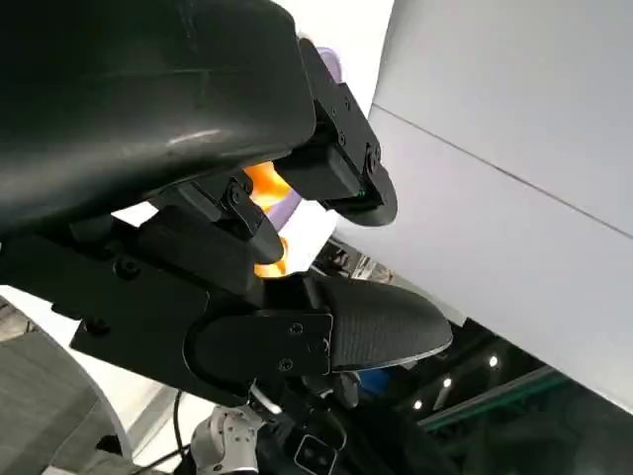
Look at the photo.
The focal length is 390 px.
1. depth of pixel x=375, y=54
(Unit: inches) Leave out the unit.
18.3
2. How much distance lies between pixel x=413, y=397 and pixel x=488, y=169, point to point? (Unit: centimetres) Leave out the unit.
370.3
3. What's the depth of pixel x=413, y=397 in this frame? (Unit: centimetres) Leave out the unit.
377.2
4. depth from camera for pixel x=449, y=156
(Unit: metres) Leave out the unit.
0.534
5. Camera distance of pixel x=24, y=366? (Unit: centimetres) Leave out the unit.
112.7
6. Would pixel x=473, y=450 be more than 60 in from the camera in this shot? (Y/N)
Y.
